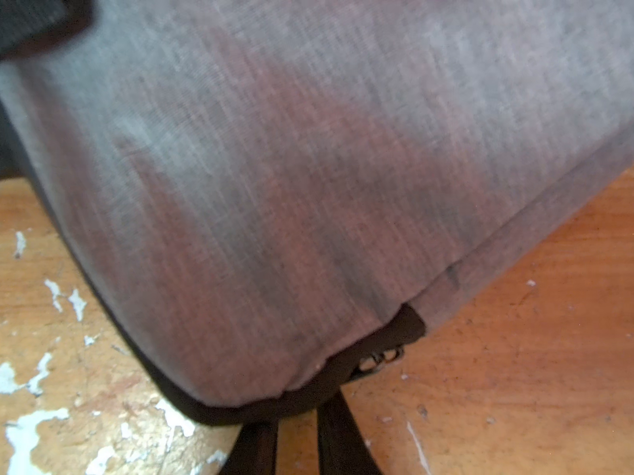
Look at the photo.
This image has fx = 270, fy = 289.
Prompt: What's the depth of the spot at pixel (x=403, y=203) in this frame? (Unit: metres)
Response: Roughly 0.074 metres from the viewpoint.

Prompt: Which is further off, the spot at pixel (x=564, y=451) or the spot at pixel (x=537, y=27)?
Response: Looks like the spot at pixel (x=564, y=451).

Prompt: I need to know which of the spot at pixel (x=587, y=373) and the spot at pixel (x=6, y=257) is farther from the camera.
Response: The spot at pixel (x=587, y=373) lies farther out.

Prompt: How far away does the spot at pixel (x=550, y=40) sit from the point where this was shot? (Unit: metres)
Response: Roughly 0.079 metres from the viewpoint.

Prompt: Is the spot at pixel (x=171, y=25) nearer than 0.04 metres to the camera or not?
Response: no

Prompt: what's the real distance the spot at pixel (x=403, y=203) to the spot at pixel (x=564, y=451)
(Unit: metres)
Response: 0.117 metres or so.

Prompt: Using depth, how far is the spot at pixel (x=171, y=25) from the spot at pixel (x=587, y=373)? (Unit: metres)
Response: They're about 0.184 metres apart.

